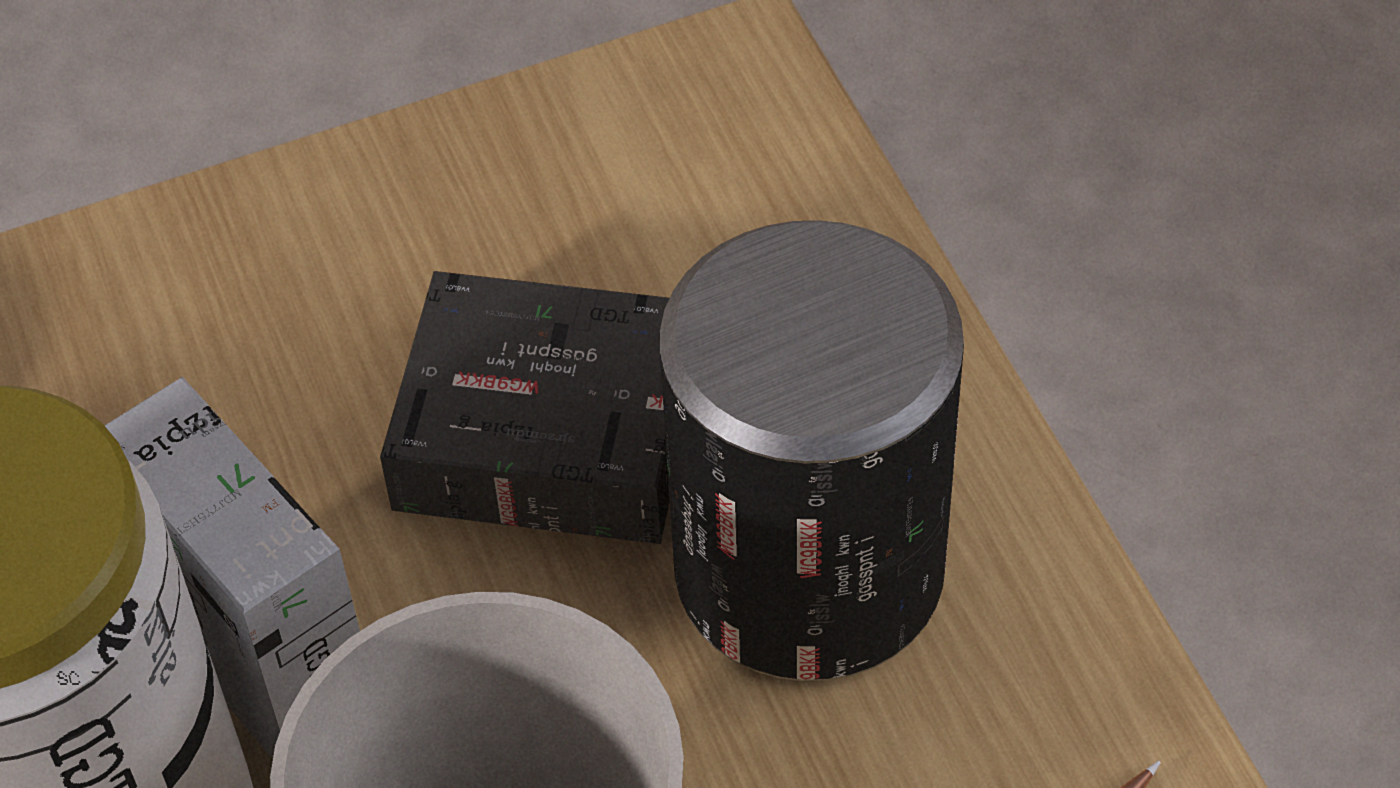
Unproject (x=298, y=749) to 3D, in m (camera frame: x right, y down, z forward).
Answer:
(-0.090, 0.080, 0.603)

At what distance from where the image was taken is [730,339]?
651 millimetres

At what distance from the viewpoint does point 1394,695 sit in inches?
64.83

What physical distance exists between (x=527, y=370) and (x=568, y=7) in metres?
1.30

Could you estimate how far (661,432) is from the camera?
736 millimetres

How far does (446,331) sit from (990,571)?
166mm

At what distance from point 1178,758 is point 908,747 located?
0.07m

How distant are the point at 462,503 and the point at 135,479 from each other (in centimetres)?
15.3

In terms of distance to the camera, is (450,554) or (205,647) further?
(450,554)

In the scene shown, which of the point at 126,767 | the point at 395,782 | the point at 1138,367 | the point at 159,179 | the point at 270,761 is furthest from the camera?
the point at 159,179

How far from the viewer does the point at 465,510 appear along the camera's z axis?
2.458 feet

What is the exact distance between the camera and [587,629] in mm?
614

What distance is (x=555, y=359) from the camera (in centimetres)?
75.2

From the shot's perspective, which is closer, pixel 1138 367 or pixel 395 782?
pixel 395 782

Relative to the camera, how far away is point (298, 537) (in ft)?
2.12

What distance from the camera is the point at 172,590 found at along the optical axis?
603 mm

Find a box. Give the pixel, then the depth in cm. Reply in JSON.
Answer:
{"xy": [533, 409], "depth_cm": 74.2}

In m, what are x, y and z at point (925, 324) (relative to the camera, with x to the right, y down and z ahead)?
(0.055, -0.017, 0.652)
